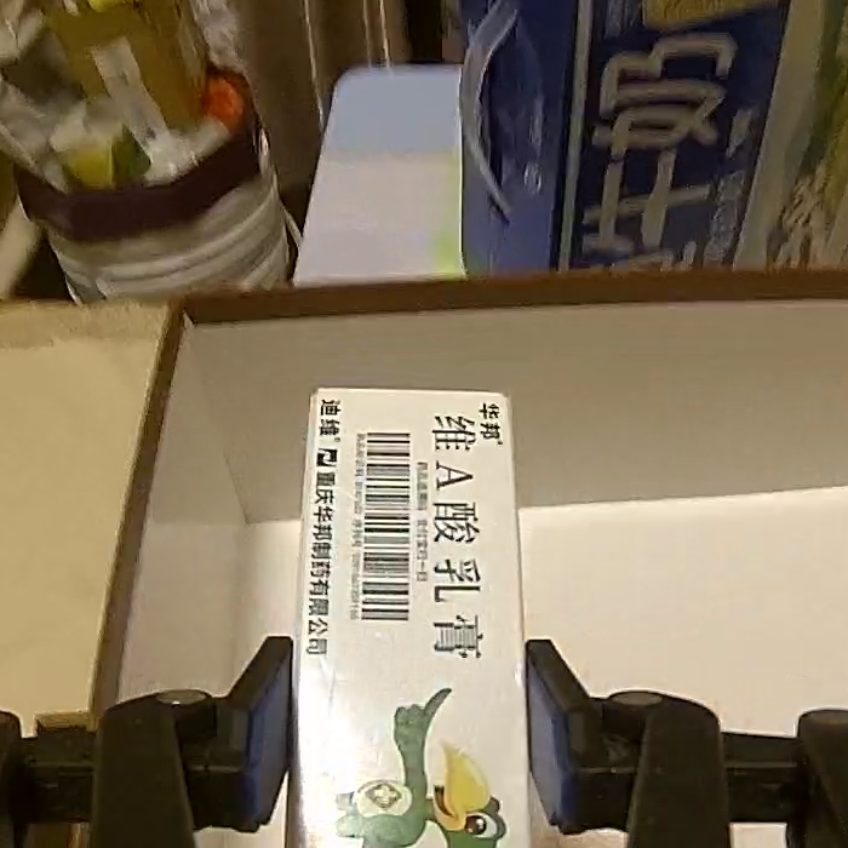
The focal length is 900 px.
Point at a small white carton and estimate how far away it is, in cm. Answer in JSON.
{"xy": [411, 733], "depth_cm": 13.1}
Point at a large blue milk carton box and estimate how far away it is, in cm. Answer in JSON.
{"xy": [754, 34], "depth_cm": 28.2}
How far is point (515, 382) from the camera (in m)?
0.291
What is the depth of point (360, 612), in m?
0.141
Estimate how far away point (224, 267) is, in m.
1.030
